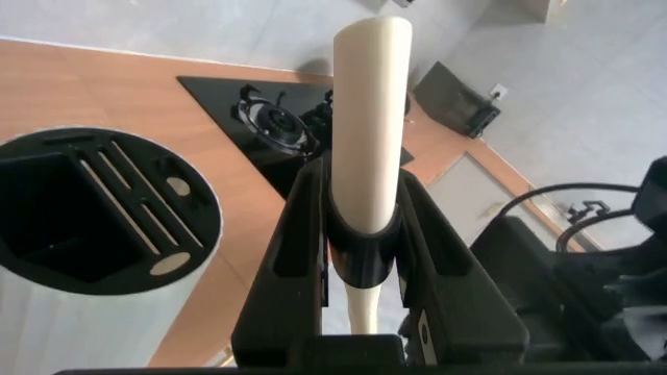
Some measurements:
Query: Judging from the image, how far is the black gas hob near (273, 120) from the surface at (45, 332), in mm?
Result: 665 millimetres.
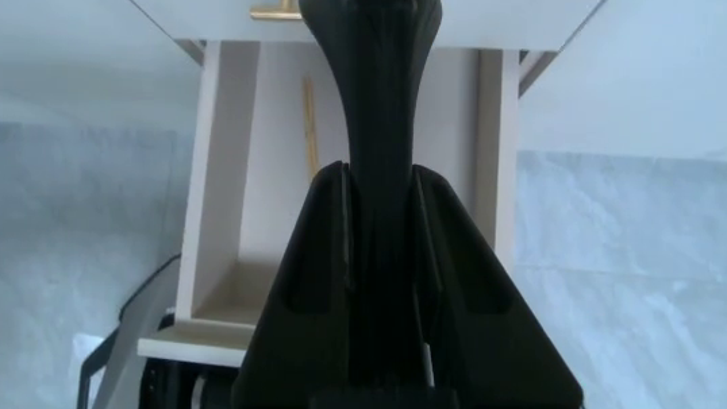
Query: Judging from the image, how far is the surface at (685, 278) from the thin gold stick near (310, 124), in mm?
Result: 867 millimetres.
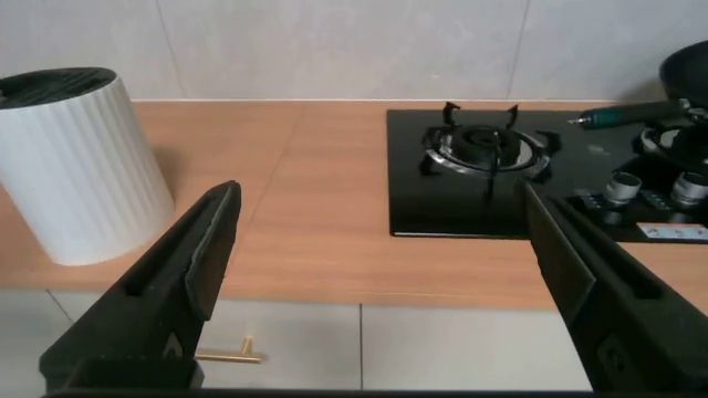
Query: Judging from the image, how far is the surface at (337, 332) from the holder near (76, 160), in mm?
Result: 355 millimetres.
